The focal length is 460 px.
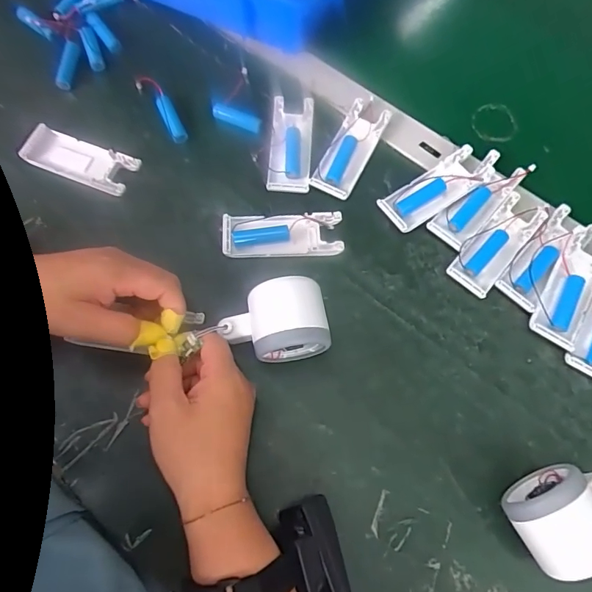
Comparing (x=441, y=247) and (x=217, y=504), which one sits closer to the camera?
(x=217, y=504)

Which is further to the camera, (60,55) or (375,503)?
(60,55)

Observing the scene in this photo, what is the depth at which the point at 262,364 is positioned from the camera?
369 mm

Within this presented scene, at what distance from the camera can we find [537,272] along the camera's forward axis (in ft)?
1.30

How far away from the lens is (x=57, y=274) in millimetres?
309

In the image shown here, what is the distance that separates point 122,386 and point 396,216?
275mm

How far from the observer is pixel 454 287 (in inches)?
15.77

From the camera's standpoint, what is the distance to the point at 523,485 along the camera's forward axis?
341 mm

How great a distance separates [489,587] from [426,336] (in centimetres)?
18.7

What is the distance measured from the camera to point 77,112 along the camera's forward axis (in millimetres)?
455

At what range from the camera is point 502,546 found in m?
0.34

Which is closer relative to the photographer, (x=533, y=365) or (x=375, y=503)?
(x=375, y=503)

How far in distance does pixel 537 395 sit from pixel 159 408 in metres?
0.30

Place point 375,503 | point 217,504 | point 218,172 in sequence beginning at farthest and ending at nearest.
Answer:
1. point 218,172
2. point 375,503
3. point 217,504

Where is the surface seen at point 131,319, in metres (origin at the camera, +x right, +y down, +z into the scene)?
(-0.118, 0.017, 0.324)

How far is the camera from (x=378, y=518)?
1.115ft

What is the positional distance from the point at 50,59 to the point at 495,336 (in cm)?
51.2

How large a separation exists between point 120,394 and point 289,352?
139 mm

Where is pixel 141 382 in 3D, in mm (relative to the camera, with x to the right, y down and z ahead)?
(-126, 70, 370)

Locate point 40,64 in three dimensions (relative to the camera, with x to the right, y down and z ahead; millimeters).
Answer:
(-262, -237, 466)

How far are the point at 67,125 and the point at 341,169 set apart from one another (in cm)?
27.0

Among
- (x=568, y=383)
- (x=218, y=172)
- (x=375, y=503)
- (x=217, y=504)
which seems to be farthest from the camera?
(x=218, y=172)

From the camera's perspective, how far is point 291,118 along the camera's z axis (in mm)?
448
